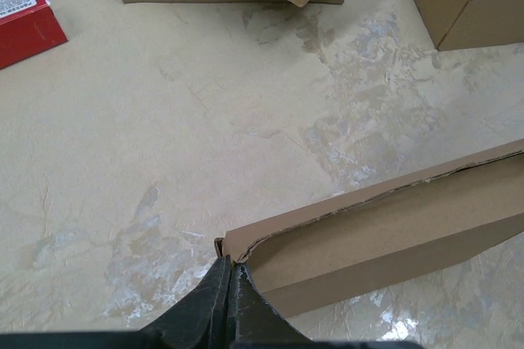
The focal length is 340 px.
(1) Which side edge of the image, right or left, would the box at (343,247) reach first if pushed sideways along the shortest route out?
A: left
B: right
Solution: B
(2) Does a rightward nudge carry the box at (343,247) toward the centre or away from the centre of the image?
A: away from the centre
B: toward the centre
Solution: A
(3) Is the pixel column number of the red carton at (8,30) higher than that of the image's centre column?
A: yes
B: no
Solution: B
(4) Turning the picture 90 degrees clockwise into portrait, which half would hold the red carton at (8,30), the top or bottom?
A: top
B: bottom
Solution: A
